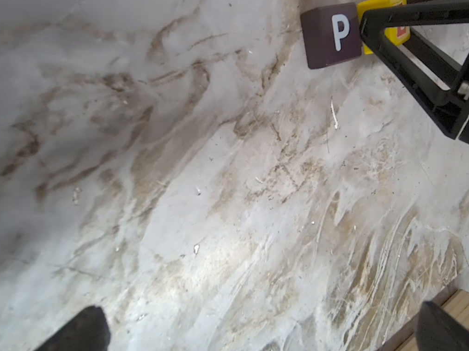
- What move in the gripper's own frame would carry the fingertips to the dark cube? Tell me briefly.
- Go 0.036 m to the right, 0.066 m up and 0.113 m forward.
